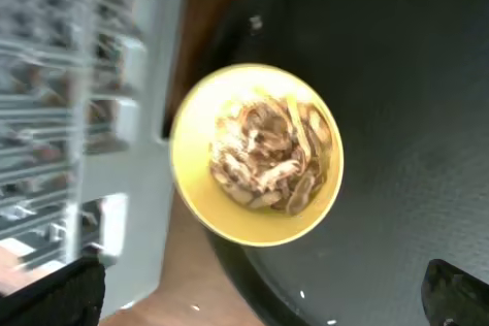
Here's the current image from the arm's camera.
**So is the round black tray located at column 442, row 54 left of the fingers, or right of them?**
right

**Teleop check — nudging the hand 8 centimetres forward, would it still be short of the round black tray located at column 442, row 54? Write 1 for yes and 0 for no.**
1

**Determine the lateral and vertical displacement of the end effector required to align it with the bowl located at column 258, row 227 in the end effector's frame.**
left by 0.3 centimetres, down by 7.9 centimetres

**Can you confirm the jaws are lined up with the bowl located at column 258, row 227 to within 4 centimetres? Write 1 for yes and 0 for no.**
0

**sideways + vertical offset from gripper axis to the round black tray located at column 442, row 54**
right by 12.0 centimetres, up by 3.9 centimetres

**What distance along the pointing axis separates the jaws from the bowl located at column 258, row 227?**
approximately 12.7 centimetres

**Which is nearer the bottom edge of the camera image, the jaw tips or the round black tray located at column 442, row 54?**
the jaw tips

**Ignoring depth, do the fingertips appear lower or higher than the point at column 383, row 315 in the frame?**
higher

